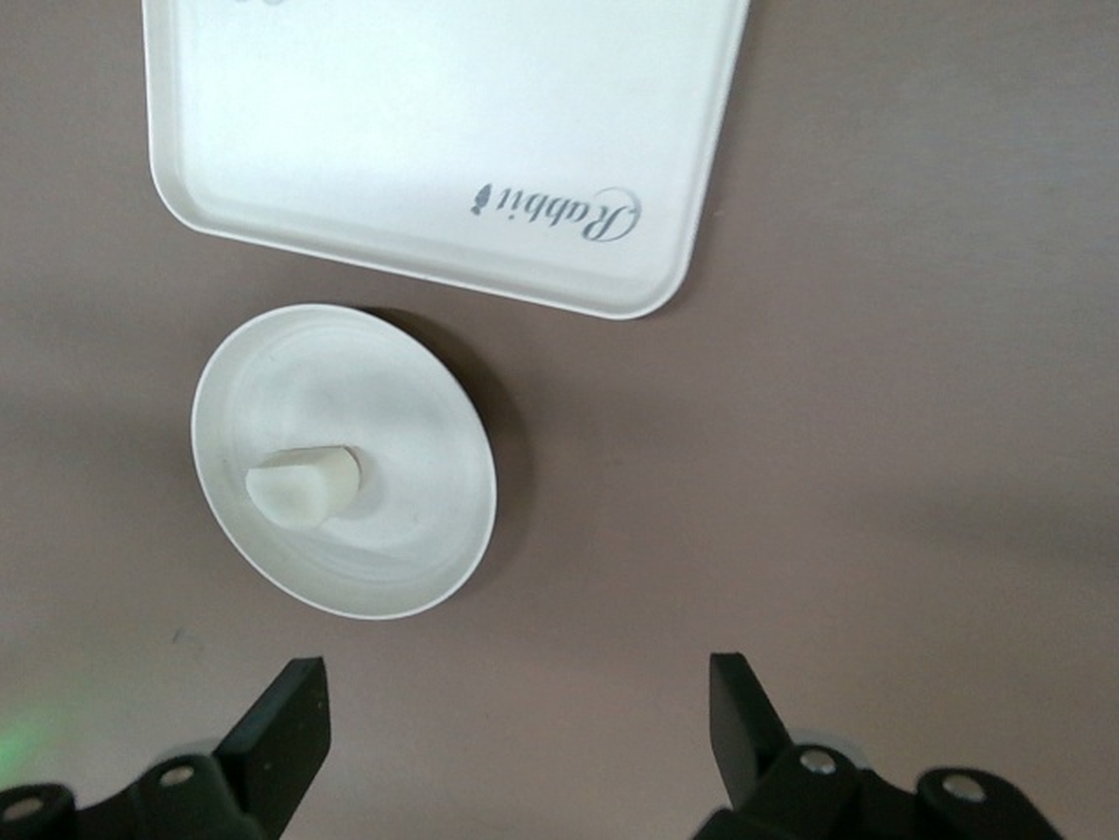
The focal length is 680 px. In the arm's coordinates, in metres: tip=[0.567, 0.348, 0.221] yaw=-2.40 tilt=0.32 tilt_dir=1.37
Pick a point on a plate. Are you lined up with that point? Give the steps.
Plate: at (413, 518)
Going straight down, the gripper lands at: (647, 412)
Gap right in the picture ≈ -0.143 m
Gap up in the picture ≈ -0.076 m
Picture right, in the arm's axes = (cos(yaw), sin(yaw)) = (cos(-2.40), sin(-2.40)) = (-0.737, -0.675)
Picture up, in the arm's axes = (-sin(yaw), cos(yaw)) = (0.675, -0.737)
Move = gap right × picture right + gap up × picture up = -0.143 × (-0.737, -0.675) + (-0.076) × (0.675, -0.737) = (0.054, 0.153) m
Target = tip + move = (0.567, 0.348) + (0.054, 0.153) = (0.621, 0.501) m
Distance to move = √(0.054² + 0.153²) = 0.162 m
Lined up (within 0.02 m)? 0.162 ≥ 0.02, so no
